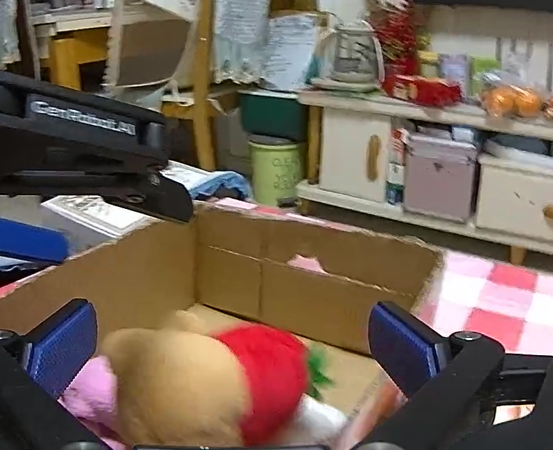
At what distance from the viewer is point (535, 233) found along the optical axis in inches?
47.70

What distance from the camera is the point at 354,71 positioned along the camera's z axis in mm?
1549

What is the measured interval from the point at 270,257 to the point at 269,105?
1.40 meters

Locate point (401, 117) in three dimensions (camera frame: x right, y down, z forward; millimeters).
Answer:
(352, -294, 1382)

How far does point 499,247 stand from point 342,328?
114.9 cm

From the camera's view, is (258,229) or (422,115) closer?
(258,229)

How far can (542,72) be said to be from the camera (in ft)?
4.35

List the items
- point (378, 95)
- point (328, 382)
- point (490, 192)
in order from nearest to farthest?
1. point (328, 382)
2. point (490, 192)
3. point (378, 95)

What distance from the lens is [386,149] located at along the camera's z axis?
1441mm

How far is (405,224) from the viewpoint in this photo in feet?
4.97

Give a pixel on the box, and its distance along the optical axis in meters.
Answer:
(318, 293), 0.364 meters

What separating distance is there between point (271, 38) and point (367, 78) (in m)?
0.47

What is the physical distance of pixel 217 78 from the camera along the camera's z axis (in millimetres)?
1573

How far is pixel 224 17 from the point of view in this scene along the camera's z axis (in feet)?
4.94

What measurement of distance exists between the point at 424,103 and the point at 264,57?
664 millimetres

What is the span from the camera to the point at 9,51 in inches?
60.42

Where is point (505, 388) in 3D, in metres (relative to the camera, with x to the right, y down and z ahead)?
(0.044, 0.032, 0.087)

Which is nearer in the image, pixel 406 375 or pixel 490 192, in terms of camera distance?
pixel 406 375

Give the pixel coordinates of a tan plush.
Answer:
(189,382)
